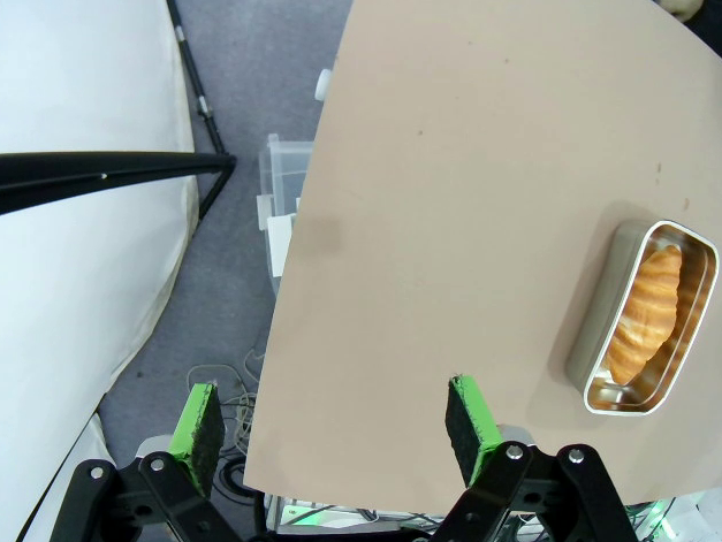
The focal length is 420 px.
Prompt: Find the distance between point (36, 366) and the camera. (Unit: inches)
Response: 21.6 in

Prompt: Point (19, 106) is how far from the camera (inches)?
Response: 15.8 in

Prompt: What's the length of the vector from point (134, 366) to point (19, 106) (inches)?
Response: 41.1 in

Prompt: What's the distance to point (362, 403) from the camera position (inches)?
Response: 14.6 in

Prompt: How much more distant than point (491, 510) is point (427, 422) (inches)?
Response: 12.0 in

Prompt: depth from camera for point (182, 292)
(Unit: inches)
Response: 45.3 in

